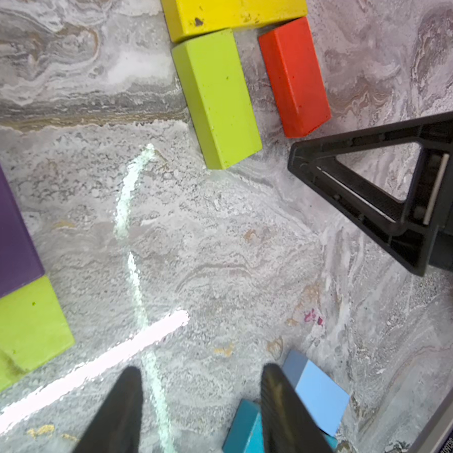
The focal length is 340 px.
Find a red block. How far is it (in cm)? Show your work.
Position in the image: (292, 69)
Edges: (271, 85), (320, 71)
Span in pixels = √((320 − 271)² + (85 − 71)²) = 51 px
Physical span ≈ 3.2 cm
Depth = focal length × physical span ÷ span in pixels = 340 × 3.2 ÷ 51 = 21.3 cm
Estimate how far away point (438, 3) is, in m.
0.321
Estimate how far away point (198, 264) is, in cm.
18.3
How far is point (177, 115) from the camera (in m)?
0.172
